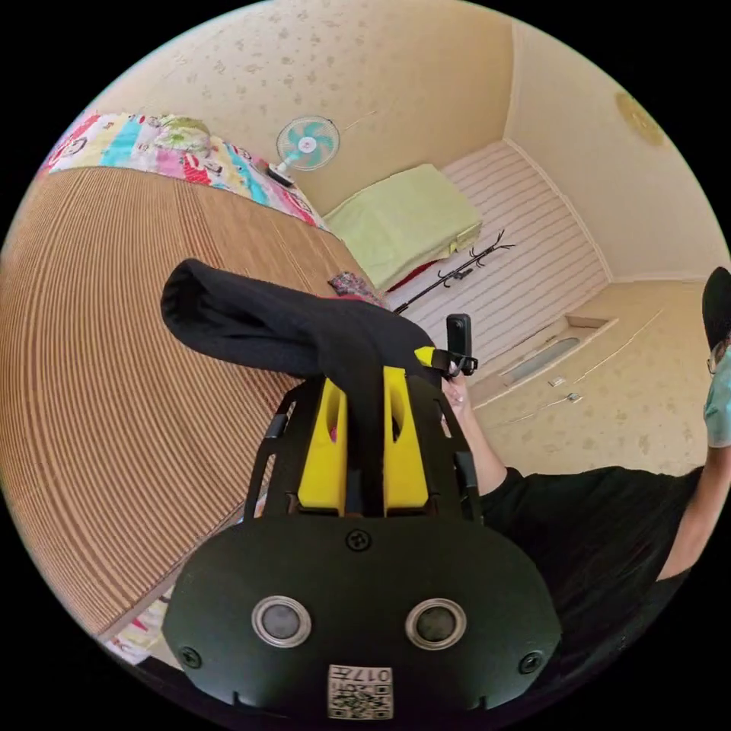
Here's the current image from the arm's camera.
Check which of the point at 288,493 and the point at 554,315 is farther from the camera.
The point at 554,315

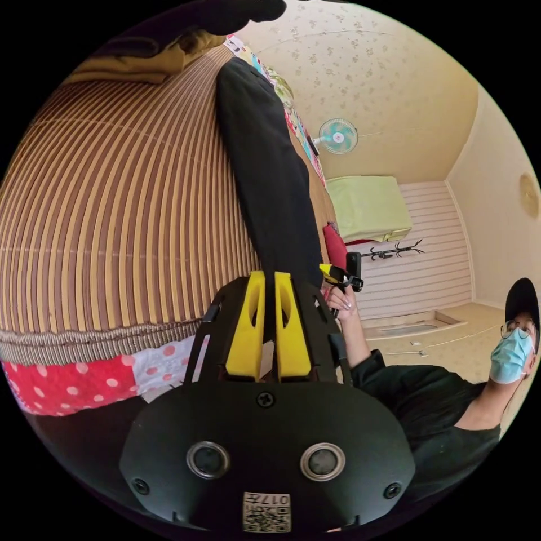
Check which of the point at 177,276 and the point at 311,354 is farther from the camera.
The point at 177,276

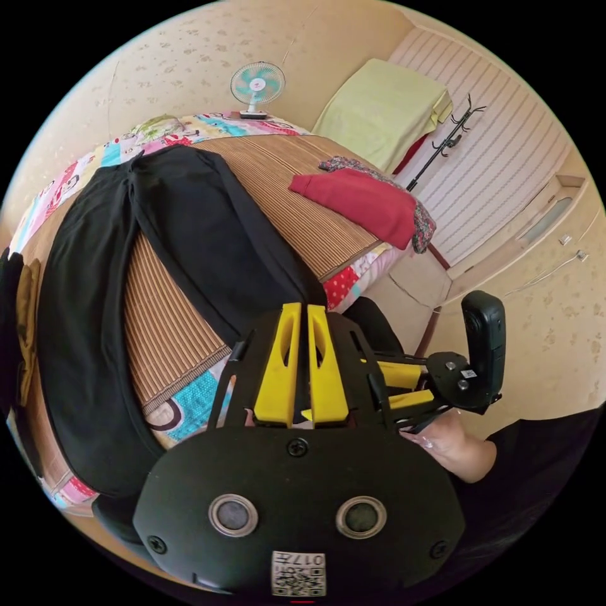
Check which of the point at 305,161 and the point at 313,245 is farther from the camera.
The point at 305,161

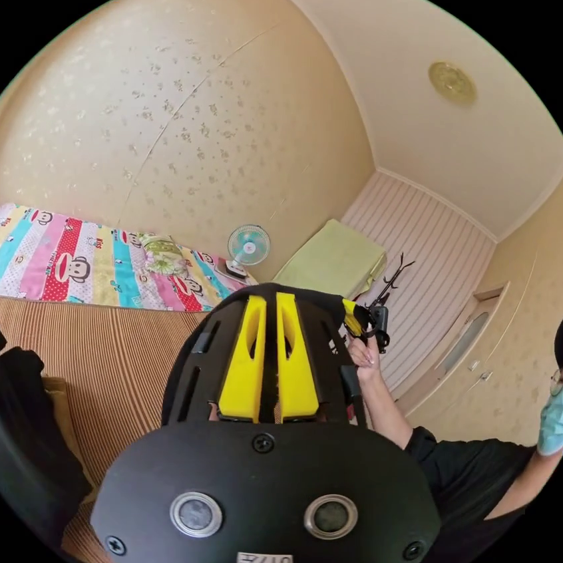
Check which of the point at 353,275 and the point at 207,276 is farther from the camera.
The point at 353,275

